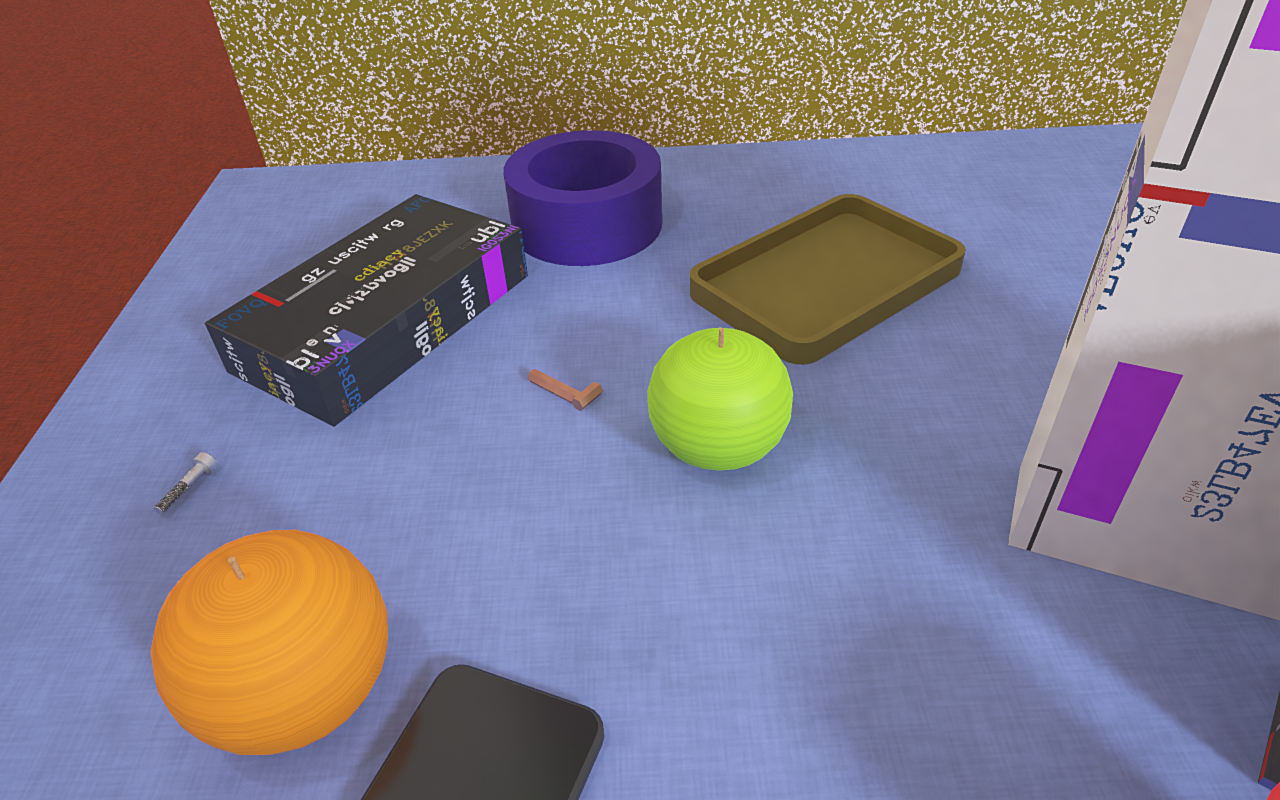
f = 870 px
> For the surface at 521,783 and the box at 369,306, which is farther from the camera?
The box at 369,306
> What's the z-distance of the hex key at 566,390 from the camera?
0.491 m
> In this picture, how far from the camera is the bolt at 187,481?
0.448 m
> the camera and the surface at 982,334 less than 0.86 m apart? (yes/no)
Yes
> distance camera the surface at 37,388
1.895 m
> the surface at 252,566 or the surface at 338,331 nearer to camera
The surface at 252,566
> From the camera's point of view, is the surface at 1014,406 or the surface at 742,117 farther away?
The surface at 742,117
